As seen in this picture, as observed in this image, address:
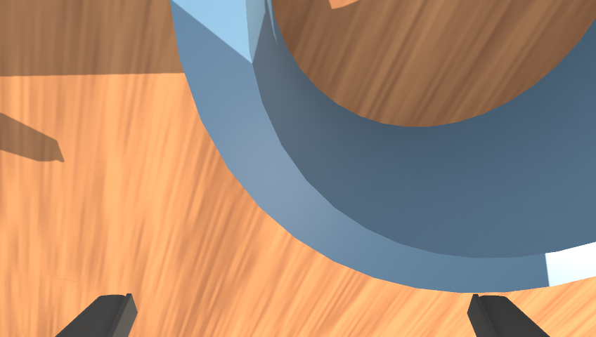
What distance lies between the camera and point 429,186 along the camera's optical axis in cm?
8.4

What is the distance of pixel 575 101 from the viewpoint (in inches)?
3.51

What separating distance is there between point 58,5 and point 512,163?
0.10 metres

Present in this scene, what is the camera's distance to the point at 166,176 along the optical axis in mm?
116

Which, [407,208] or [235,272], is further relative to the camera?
[235,272]

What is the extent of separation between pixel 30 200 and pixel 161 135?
0.05 meters

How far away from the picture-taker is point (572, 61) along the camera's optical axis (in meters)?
0.10

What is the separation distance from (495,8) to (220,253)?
10.2 centimetres

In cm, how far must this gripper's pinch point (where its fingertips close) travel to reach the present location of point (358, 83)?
5.4

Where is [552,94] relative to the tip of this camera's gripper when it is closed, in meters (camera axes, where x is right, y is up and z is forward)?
(0.058, 0.047, 0.004)

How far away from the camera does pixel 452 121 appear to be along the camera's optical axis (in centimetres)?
10.7

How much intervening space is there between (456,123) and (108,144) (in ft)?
0.30

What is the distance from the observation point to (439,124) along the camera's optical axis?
0.11 meters

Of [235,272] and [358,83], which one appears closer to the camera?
[358,83]

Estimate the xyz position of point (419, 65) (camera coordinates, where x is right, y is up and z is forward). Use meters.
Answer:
(0.029, 0.025, 0.099)

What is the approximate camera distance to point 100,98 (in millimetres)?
103

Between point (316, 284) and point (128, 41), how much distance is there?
94 millimetres

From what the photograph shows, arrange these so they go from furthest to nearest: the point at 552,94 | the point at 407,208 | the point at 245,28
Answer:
1. the point at 552,94
2. the point at 407,208
3. the point at 245,28

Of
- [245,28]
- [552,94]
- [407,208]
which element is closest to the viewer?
[245,28]

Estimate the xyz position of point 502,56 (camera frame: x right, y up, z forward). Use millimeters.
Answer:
(49, 27, 98)

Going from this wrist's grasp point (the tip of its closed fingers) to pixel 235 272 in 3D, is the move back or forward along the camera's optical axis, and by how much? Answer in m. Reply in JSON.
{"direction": "forward", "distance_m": 0.045}

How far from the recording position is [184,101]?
0.10 metres

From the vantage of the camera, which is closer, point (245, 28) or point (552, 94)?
point (245, 28)

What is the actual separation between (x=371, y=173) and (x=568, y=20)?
2.37 inches

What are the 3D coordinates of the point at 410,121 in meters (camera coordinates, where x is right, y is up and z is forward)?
(0.029, 0.012, 0.107)

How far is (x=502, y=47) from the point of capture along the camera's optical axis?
0.318ft
